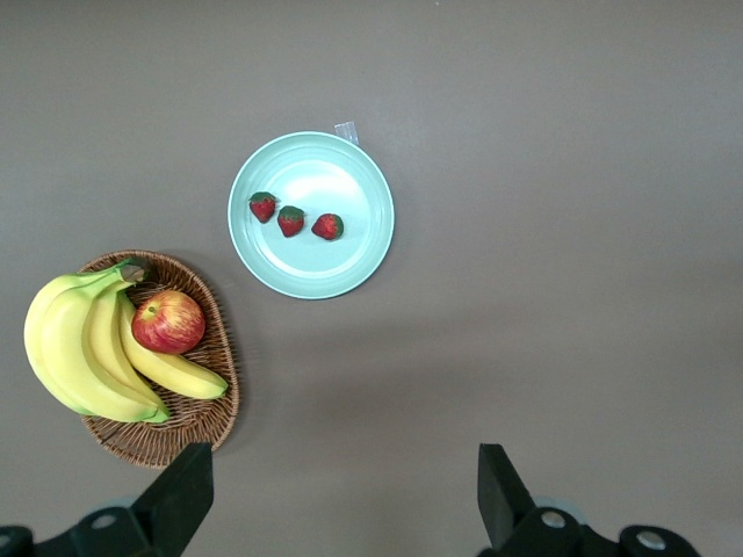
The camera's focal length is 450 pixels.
With a barrier placed midway between the red-yellow apple and the berries, which side of it in the image, left or right, would the arm reach to grab the berries?
Right.

If the gripper were directly over the red-yellow apple but should be over the berries, which way should it shift to correct the error, left or right?
Right.

